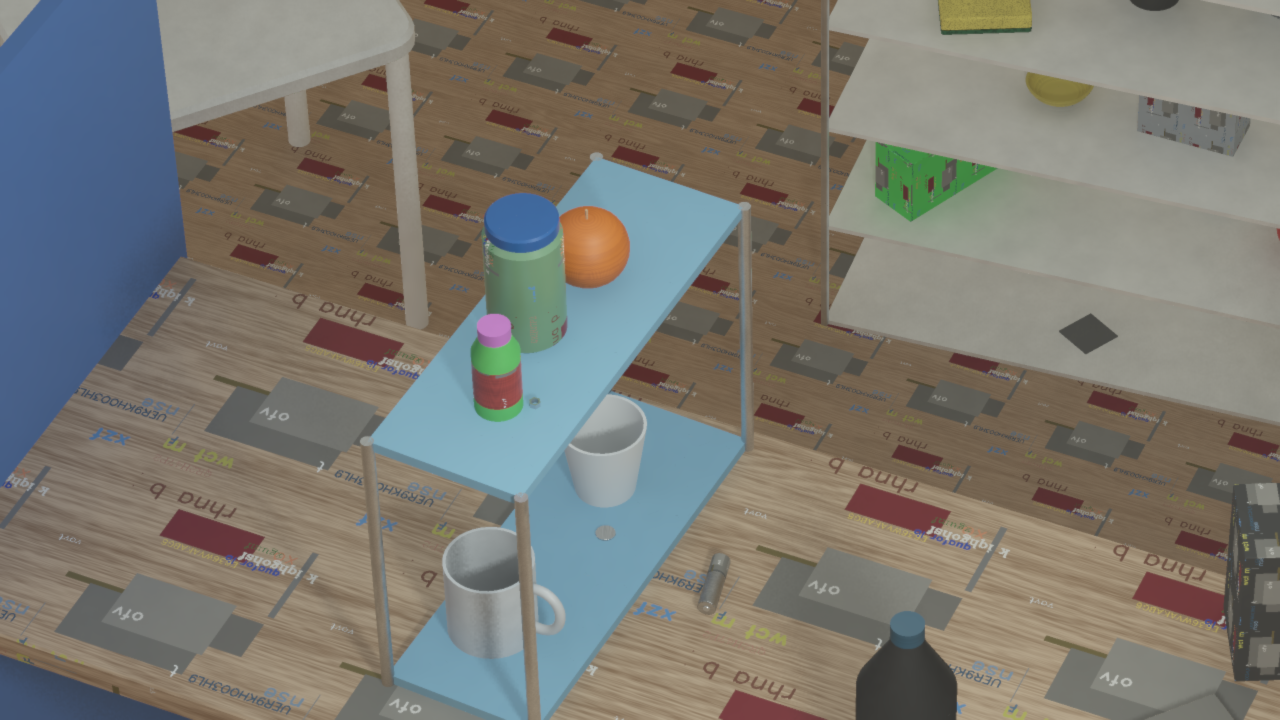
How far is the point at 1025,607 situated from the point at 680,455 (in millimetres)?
381

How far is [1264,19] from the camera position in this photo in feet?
18.61

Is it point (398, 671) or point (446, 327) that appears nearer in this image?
point (398, 671)

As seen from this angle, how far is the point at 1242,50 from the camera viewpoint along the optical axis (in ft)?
18.48

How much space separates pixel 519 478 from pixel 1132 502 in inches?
62.63

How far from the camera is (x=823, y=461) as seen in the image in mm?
4792

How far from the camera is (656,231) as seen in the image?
4.57 meters

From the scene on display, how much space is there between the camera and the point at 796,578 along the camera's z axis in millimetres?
4679

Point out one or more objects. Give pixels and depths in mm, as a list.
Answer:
- coin (605, 533): 4711 mm
- jar (526, 269): 4376 mm

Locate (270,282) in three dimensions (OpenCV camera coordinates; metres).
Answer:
(-0.457, -0.096, 6.088)

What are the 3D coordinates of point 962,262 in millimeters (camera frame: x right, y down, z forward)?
(398, -120, 6074)

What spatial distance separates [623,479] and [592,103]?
166.7 cm

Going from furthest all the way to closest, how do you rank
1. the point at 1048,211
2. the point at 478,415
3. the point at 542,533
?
the point at 1048,211 > the point at 542,533 > the point at 478,415

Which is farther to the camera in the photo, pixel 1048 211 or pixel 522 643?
pixel 1048 211

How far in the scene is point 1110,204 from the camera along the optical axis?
591.2 cm

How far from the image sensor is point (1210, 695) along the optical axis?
4.52 meters

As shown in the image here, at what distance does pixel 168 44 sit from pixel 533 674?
57.80 inches

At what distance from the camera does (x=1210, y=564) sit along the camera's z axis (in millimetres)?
5698
